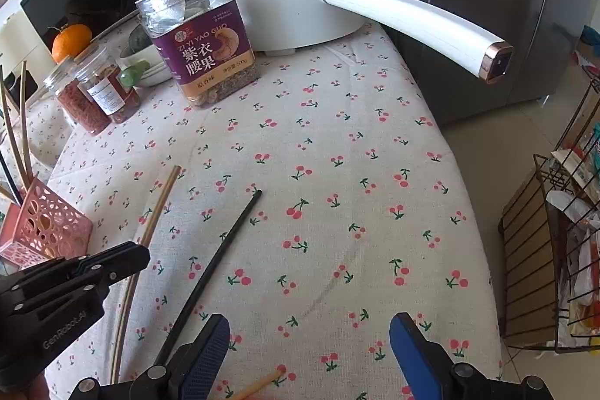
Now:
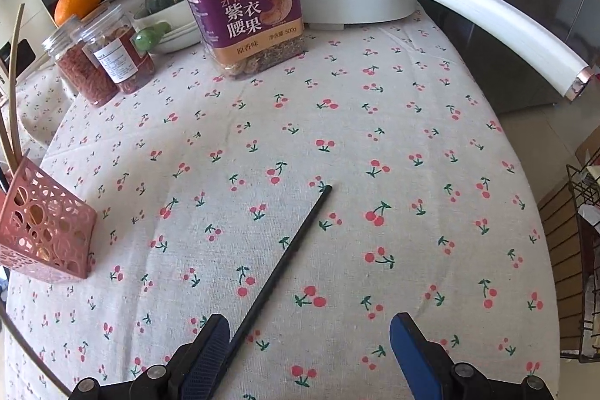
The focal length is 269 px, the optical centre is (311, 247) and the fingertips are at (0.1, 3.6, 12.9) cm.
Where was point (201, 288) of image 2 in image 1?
[164, 275]
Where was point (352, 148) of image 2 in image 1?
[283, 158]
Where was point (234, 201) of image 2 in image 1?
[191, 208]
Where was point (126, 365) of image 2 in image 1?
[108, 340]
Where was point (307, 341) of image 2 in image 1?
[236, 313]
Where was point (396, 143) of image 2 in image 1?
[321, 149]
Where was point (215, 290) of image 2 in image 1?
[173, 276]
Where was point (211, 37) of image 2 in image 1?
[176, 76]
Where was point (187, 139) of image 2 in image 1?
[161, 161]
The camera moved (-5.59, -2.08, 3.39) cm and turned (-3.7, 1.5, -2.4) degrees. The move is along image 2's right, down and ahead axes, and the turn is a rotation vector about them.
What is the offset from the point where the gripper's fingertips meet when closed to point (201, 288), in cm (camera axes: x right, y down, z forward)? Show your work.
In image 1: (164, 275)
Lens distortion: too large to triangulate
Depth ≈ 15.8 cm
Right of the camera ≈ -6.9 cm
Down from the camera ≈ 2.6 cm
Offset = (right, down, depth) − fingertips = (-6.9, 2.6, 15.8) − (0.1, 3.6, 12.9) = (-7.0, -1.0, 2.9) cm
Between the fingers? no
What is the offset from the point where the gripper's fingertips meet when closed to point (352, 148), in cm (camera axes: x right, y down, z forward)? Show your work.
In image 1: (283, 158)
Lens distortion: small
Corrected for the turn = (283, 158) rotated by (3.7, -1.5, 2.4) degrees = (279, 137)
Shift in x = 279 − 352 = -73 px
Pixels from centre = 279 − 311 = -32 px
Depth = (focal length × move right − pixels from centre × move ahead) / shift = (269 × (-5.59) − (-32) × 3.39) / (-73) = (-1503.71 − (-108.48)) / (-73) = -1395.23 / (-73) = 19.1 cm
Right of the camera ≈ 3.1 cm
Down from the camera ≈ -7.4 cm
Offset = (right, down, depth) − fingertips = (3.1, -7.4, 19.1) − (0.1, 3.6, 12.9) = (3.0, -11.0, 6.2) cm
Between the fingers? no
